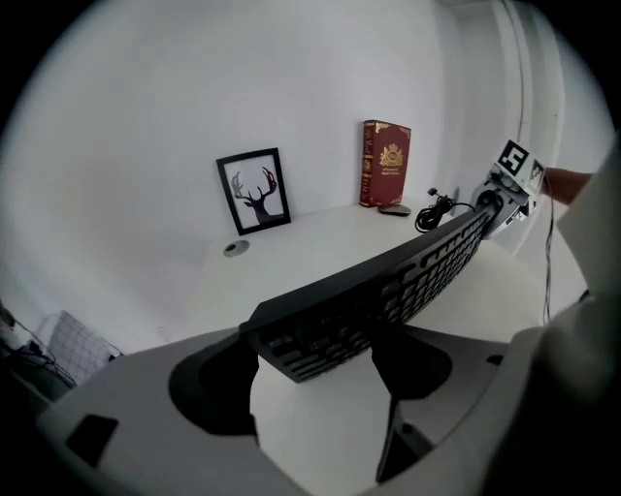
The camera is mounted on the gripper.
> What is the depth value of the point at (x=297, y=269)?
~11.0 in
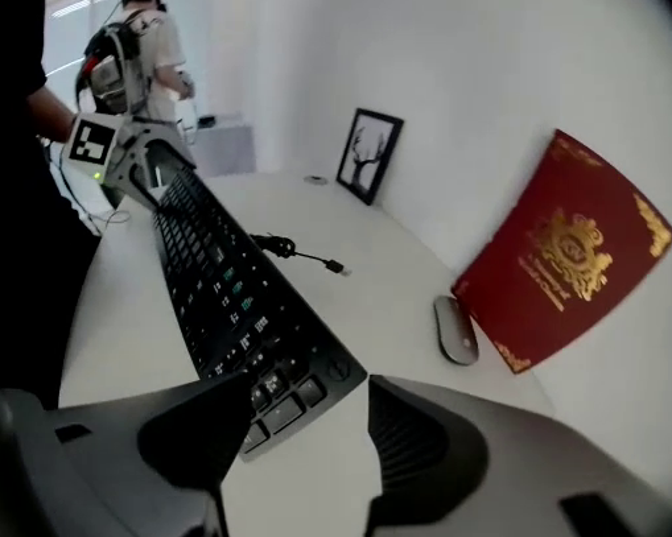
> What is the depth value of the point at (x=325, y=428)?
~6.2 in
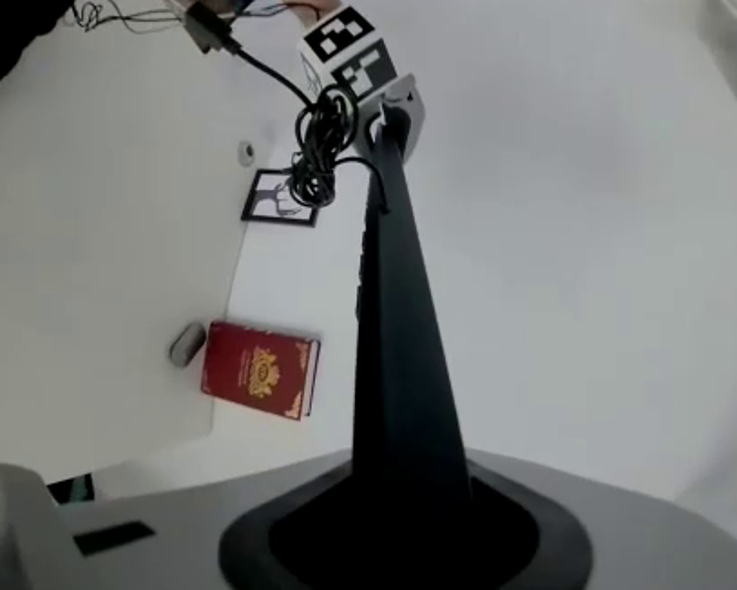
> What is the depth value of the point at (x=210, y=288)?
~23.8 in
